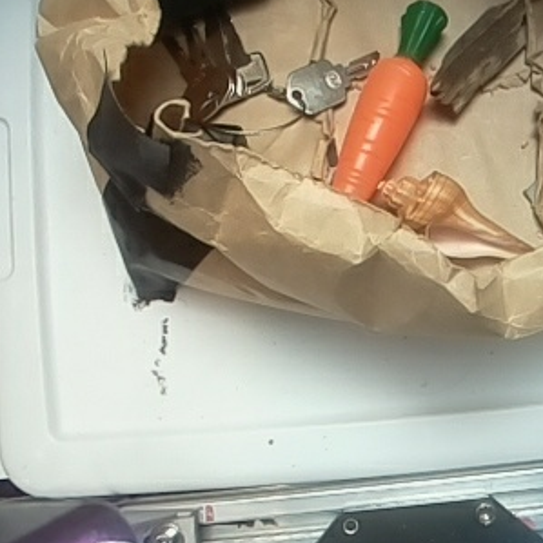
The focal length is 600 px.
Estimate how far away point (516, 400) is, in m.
0.28
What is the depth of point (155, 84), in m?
0.29
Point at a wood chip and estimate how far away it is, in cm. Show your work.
Location: (485, 57)
Endpoints: (465, 34), (499, 69)
Size in the image = sqrt((499 - 465)**2 + (69 - 34)**2) = 49 px
Real size ~ 2.3 cm
Depth = focal length * real size / size in the image = 600 * 2.3 / 49 = 28.2 cm
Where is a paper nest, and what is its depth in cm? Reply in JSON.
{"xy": [344, 238], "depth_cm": 18.1}
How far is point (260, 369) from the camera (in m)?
0.28
